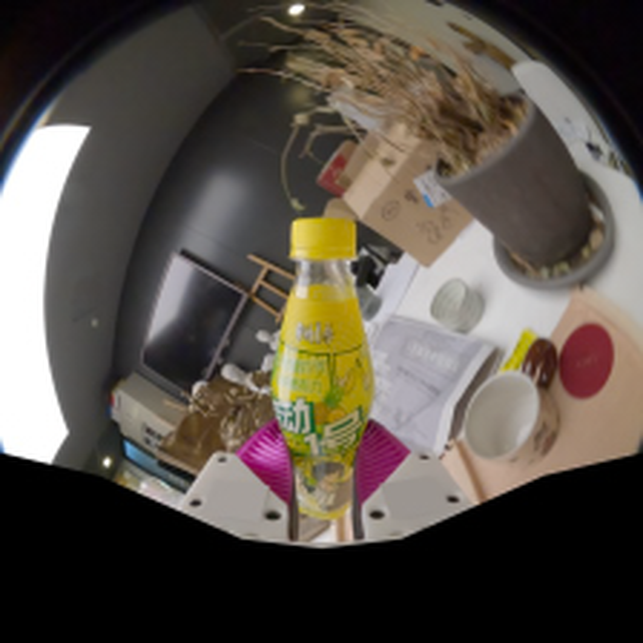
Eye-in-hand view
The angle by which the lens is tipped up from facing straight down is 75°.
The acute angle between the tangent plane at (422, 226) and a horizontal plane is 90°.
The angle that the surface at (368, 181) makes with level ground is 37°.
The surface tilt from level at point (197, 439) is 80°.
